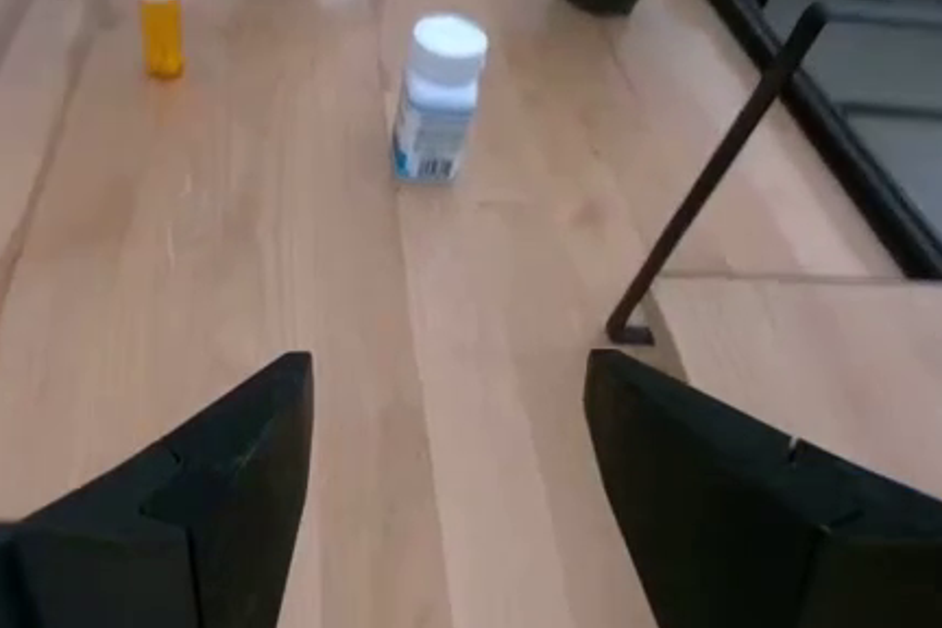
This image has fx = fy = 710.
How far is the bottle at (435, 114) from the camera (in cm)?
37.6
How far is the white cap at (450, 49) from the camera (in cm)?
35.5
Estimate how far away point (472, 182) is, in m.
0.415
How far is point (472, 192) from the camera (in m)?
0.409
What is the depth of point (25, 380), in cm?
29.4
